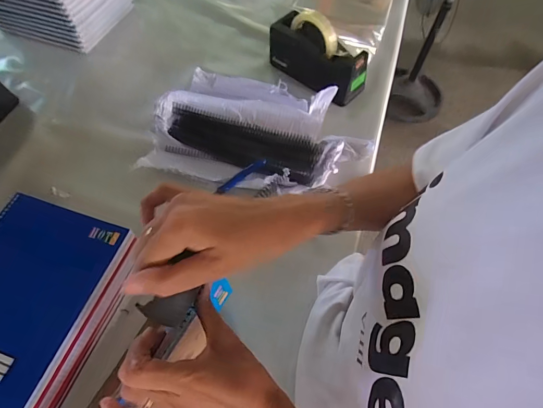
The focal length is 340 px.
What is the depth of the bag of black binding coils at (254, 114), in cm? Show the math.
Endpoints: (153, 118), (373, 148)
Physical size ≈ 41.0 cm
Size in pixels = √((373 - 153)² + (148 - 118)²) = 222 px
Depth = focal length × physical size / size in pixels = 340 × 41.0 / 222 = 62.8 cm
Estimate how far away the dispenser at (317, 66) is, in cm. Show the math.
Endpoints: (271, 24), (365, 82)
Physical size ≈ 21.9 cm
Size in pixels = √((365 - 271)² + (82 - 24)²) = 110 px
Depth = focal length × physical size / size in pixels = 340 × 21.9 / 110 = 67.7 cm
